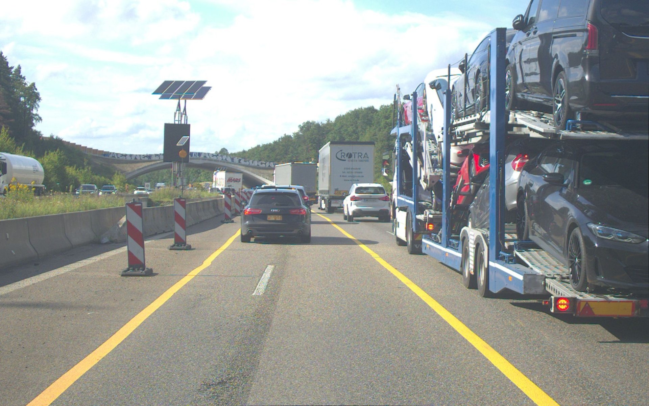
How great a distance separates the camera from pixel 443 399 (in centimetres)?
839

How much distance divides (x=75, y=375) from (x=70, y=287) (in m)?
8.00

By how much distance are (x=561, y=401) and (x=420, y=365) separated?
6.21 ft

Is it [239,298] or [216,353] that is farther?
[239,298]

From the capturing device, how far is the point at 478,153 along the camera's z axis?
20032 millimetres

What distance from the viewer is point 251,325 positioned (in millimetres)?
12540

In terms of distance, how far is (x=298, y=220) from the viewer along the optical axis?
2951cm

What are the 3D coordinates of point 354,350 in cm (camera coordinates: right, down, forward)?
(30, 140, 1078)

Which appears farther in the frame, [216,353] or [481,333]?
[481,333]

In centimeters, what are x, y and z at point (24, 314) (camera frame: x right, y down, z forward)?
(-345, 133, 1343)

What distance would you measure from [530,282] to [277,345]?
3.40 meters

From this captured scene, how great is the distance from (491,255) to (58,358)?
7.40 meters

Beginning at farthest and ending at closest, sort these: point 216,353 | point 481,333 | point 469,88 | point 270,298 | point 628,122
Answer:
point 469,88
point 270,298
point 628,122
point 481,333
point 216,353

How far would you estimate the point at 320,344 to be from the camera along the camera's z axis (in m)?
11.1

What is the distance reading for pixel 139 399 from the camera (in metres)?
8.28

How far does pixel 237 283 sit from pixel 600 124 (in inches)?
304

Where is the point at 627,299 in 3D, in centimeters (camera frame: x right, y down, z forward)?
(295, 97, 1121)

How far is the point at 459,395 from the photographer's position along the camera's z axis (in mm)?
8503

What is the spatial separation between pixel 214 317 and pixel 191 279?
522 cm

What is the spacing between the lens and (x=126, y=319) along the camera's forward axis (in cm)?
1308

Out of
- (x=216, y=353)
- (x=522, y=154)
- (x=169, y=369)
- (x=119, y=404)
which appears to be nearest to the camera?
(x=119, y=404)

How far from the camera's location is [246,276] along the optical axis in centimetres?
1924
